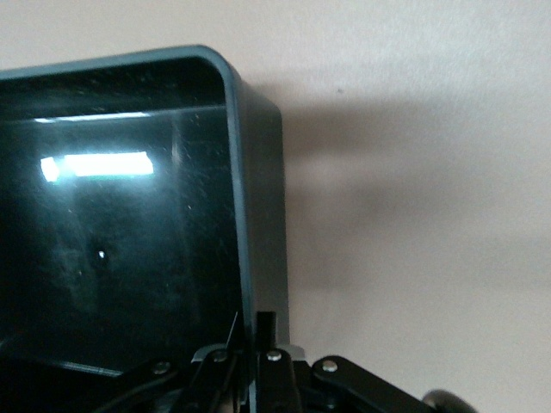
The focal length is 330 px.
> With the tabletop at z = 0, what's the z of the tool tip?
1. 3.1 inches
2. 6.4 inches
1
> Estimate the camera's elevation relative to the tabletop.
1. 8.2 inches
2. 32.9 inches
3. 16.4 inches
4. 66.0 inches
1
